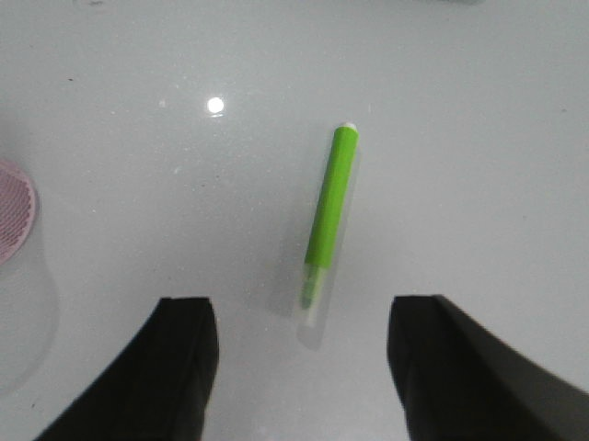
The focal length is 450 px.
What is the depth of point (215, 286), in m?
0.284
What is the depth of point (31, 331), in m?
0.279
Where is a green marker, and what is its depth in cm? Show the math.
Location: (324, 233)
Edges: (307, 310), (347, 123)
Apparent span = √((347 - 307)² + (310 - 123)²) = 191 px
True span ≈ 12.4 cm
Distance = focal length × true span / apparent span = 450 × 12.4 / 191 = 29.2 cm
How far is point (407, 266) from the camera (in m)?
0.285
